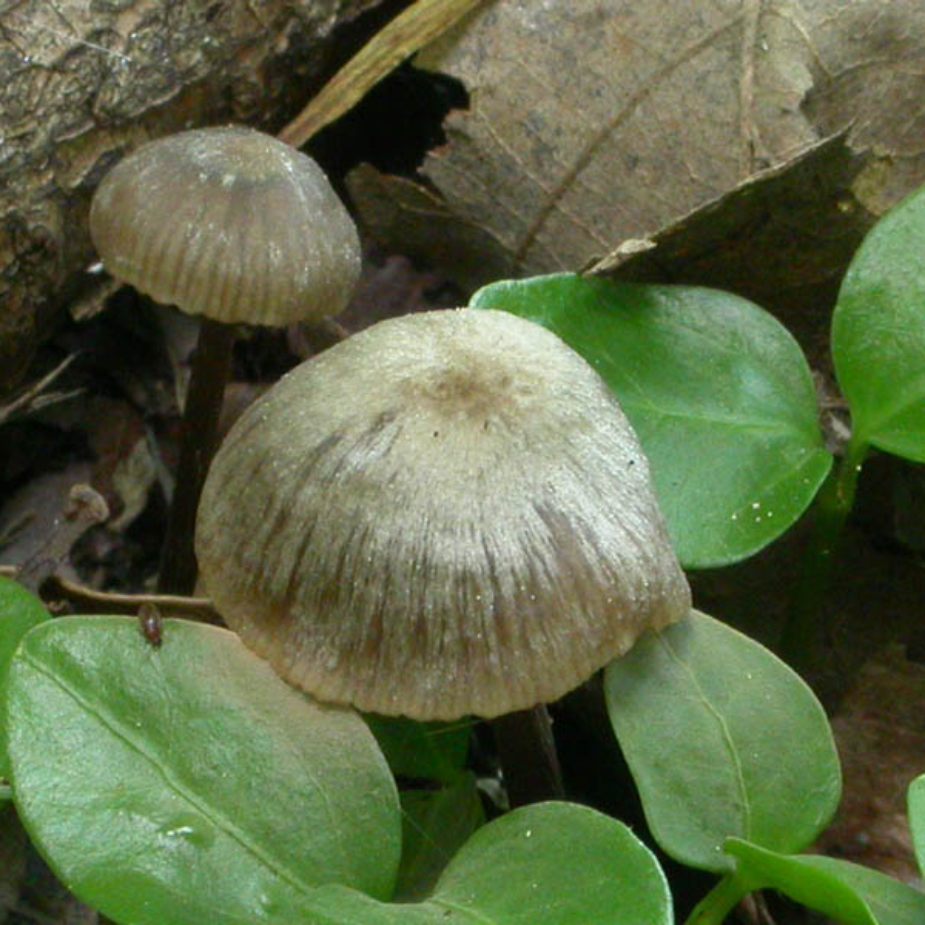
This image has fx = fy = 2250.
**Find which of the surface at (822, 248) and the surface at (603, 585) lies farther from the camera.**
the surface at (822, 248)

**Find which of the small mushroom cap near (437, 521) and the surface at (309, 281) lies farther from the camera.**
the surface at (309, 281)

**The green leaf near (696, 401) is how far from the camera? No need to be exact.**
127 millimeters

**Distance from camera to the surface at (364, 682): does it exceed 66 millimeters?**
yes

**what's the real distance the green leaf near (696, 401) to the small mushroom cap near (437, 521)
No need to be exact.**
23 millimeters

**So how far is the surface at (364, 682) from the surface at (822, 248)? No need to be exact.**
44 millimeters

